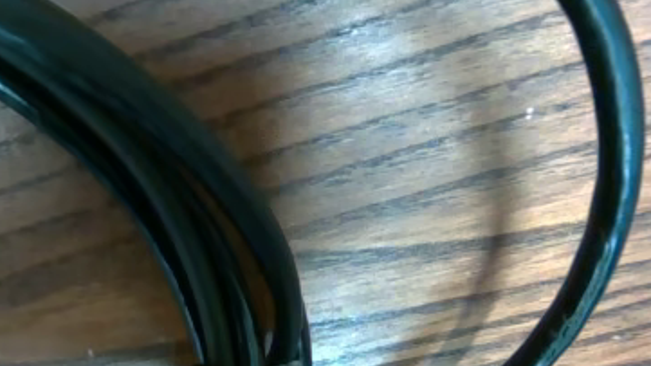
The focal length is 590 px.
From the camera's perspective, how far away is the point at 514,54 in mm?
98

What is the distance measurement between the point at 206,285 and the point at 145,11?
0.139 ft

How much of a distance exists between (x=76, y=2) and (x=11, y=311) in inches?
2.02

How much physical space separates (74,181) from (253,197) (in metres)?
0.029

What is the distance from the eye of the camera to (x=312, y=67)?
92mm

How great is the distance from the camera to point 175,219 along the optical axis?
0.086 metres

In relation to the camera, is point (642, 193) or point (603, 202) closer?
point (603, 202)

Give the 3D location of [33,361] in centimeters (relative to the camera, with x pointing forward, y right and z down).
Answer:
(9.4, -5.0, 3.1)

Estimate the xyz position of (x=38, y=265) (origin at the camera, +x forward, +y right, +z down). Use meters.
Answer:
(0.091, -0.047, 0.014)

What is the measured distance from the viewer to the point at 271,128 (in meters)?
0.093

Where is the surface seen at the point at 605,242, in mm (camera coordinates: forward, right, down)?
(86, 38, 8)

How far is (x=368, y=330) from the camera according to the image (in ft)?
0.344

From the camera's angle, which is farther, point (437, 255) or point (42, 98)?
point (437, 255)

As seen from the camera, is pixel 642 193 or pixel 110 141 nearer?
pixel 110 141

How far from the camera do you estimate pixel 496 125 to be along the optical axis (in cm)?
10.0

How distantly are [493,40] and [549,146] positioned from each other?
0.81 inches

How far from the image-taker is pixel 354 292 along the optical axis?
0.103 m

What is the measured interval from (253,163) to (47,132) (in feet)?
0.104

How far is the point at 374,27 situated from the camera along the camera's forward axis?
0.092 metres

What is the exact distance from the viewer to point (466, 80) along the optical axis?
0.319 ft

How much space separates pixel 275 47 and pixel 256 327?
0.145 ft
